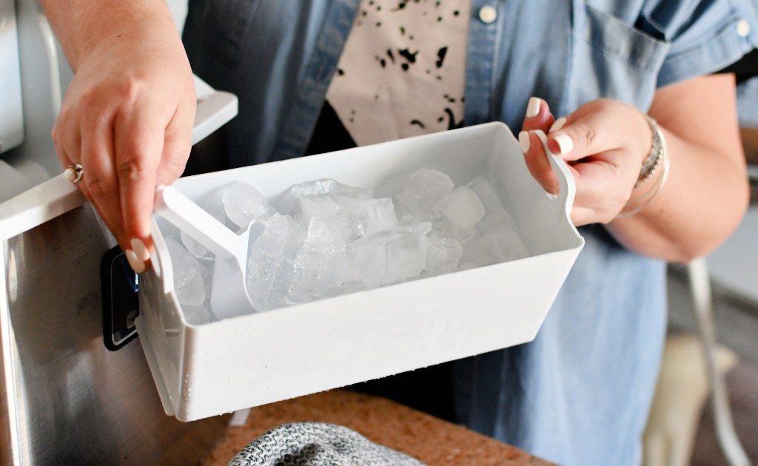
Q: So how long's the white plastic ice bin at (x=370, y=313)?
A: Judging from the image, the white plastic ice bin at (x=370, y=313) is about 263 millimeters long.
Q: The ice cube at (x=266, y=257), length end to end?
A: Lengthwise, the ice cube at (x=266, y=257) comes in at around 58 millimeters.
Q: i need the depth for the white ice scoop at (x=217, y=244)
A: Relative to the camera, the white ice scoop at (x=217, y=244) sits at a depth of 616 millimeters.
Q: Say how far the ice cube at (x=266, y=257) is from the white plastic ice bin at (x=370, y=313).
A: The estimated distance from the white plastic ice bin at (x=370, y=313) to the ice cube at (x=266, y=257) is 89 millimeters.
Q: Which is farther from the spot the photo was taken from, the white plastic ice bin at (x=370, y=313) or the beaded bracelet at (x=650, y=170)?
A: Between the white plastic ice bin at (x=370, y=313) and the beaded bracelet at (x=650, y=170), the one lying at greater depth is the beaded bracelet.
